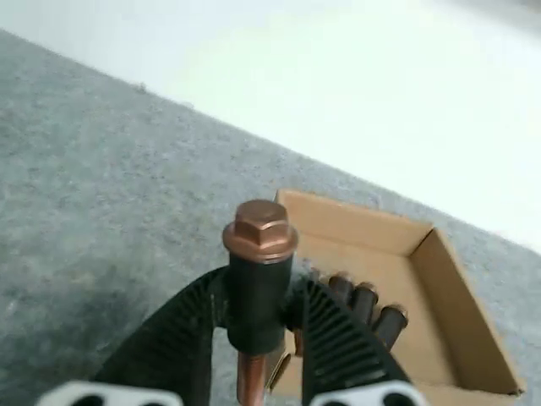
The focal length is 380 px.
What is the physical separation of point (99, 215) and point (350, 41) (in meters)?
0.297

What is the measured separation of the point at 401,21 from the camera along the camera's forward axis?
0.381m

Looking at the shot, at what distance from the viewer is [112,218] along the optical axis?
0.288m

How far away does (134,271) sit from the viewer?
257 millimetres

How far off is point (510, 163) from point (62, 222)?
17.57 inches

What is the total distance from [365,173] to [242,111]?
17.0 centimetres

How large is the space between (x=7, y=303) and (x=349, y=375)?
0.213 metres

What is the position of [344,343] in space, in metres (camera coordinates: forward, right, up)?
(0.091, 0.015, -0.033)

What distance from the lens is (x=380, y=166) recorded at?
0.463 metres

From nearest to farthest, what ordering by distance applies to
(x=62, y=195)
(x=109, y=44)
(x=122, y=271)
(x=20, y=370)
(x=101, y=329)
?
(x=20, y=370)
(x=101, y=329)
(x=122, y=271)
(x=62, y=195)
(x=109, y=44)

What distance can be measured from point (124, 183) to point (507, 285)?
0.392 m

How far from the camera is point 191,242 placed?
296 millimetres

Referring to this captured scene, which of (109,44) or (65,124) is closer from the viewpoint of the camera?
(65,124)

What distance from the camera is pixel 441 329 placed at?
300 mm

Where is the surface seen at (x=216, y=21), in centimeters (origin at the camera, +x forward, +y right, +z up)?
(41.9, -6.9, 19.9)

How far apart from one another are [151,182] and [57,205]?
0.258 ft

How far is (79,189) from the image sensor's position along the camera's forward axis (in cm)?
30.2

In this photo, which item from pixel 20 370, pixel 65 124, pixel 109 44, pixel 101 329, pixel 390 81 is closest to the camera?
pixel 20 370

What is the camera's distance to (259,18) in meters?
0.407

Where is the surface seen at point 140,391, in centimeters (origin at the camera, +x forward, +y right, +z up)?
(7.1, -2.6, -3.5)

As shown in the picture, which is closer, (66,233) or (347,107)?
(66,233)

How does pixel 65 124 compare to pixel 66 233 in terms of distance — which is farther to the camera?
pixel 65 124

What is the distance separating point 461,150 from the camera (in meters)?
0.434
